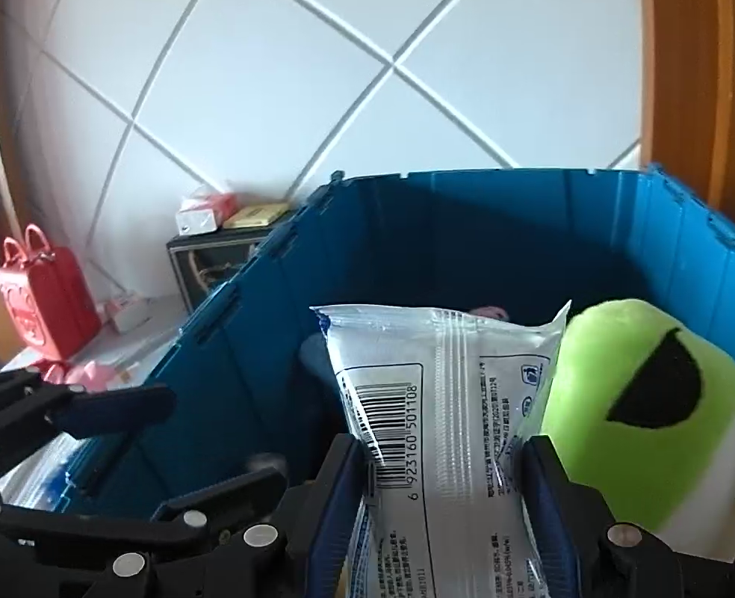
Q1. I want to know how far point (426,155) is from the camera. Roughly is fine.
A1. From the lens, point (426,155) is about 815 mm away.

Q2. Distance, point (228,18) to the white sealed packet located at (446,489)? Roughly is fine.
A2. The real-world distance between point (228,18) and the white sealed packet located at (446,489) is approximately 932 mm.

Q3. How far away from the viewer does point (709,504) sit? Roughly is fine.
A3. Point (709,504) has a depth from the camera of 101 mm.

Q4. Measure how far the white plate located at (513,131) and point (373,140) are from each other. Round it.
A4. I can't answer that: there isn't a white plate in the photo.

